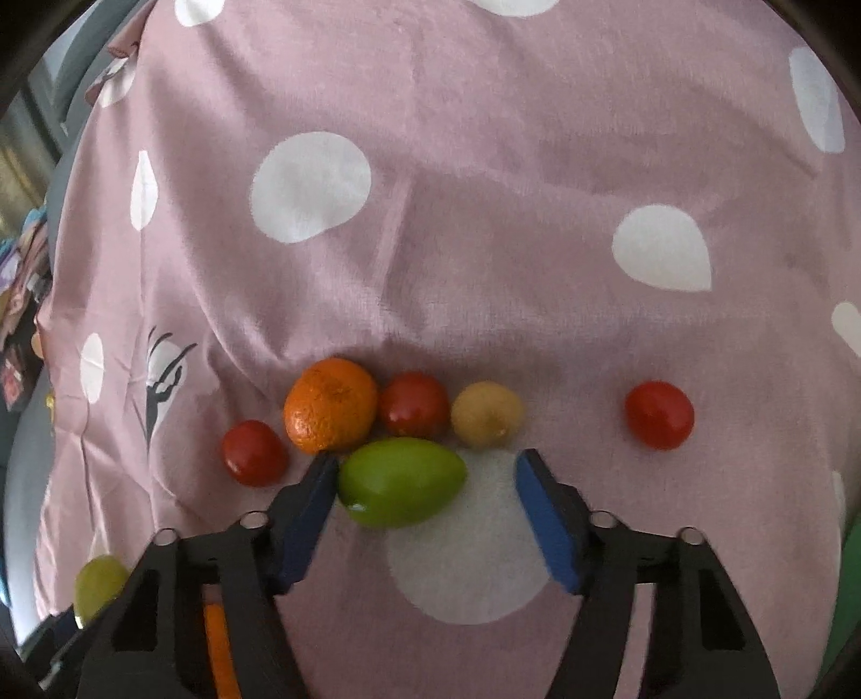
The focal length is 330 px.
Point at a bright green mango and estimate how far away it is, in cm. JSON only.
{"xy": [402, 480], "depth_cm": 10.1}
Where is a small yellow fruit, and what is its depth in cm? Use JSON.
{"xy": [487, 414], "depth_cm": 11.4}
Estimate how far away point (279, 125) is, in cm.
13.5
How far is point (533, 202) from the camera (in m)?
0.151
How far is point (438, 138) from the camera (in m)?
0.139
